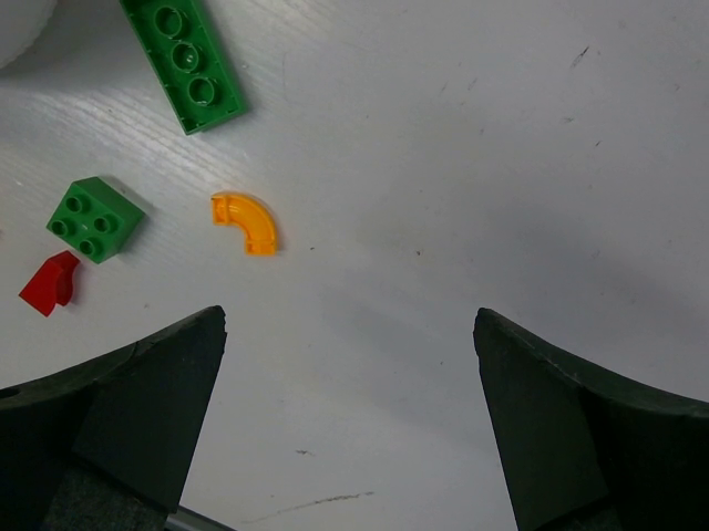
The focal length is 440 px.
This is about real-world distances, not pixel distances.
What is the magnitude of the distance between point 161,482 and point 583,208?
22.2cm

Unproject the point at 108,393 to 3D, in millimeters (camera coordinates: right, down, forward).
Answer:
(-49, 25, 83)

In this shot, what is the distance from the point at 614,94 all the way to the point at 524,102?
0.043 metres

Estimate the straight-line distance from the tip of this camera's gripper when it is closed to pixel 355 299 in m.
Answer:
0.101

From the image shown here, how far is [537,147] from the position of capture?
0.219 m

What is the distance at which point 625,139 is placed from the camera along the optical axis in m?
0.216

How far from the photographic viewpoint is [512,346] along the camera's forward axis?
11.0cm

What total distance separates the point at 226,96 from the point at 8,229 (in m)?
0.152

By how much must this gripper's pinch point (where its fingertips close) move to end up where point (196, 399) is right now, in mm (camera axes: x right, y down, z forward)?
(-43, 21, -24)

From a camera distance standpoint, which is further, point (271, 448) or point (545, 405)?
point (271, 448)

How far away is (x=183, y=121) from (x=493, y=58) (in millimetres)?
151

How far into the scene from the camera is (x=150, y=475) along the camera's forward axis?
99 mm

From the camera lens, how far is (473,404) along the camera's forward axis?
0.272 m

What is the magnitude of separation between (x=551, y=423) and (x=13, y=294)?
299mm

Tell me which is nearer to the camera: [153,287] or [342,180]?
[342,180]

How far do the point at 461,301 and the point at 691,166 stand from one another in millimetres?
135

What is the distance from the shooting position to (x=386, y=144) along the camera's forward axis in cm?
22.1

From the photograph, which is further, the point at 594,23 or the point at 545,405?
the point at 594,23

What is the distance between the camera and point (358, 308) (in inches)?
9.92

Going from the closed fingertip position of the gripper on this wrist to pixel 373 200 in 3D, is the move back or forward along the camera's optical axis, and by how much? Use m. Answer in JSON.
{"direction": "forward", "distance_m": 0.081}

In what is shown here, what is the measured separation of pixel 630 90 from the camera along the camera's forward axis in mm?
208

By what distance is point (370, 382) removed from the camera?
26.9cm

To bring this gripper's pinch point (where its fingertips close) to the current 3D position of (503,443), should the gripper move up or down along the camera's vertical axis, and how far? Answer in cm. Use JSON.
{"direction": "down", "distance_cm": 3.0}

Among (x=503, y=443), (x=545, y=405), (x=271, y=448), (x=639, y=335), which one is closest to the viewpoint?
(x=545, y=405)

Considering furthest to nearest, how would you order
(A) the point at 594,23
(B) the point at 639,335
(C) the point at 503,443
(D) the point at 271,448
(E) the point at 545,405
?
(D) the point at 271,448, (B) the point at 639,335, (A) the point at 594,23, (C) the point at 503,443, (E) the point at 545,405

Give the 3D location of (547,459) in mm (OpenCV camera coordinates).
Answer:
(38, 41, 89)

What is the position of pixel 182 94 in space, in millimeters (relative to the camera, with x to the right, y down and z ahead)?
(-88, -81, 209)
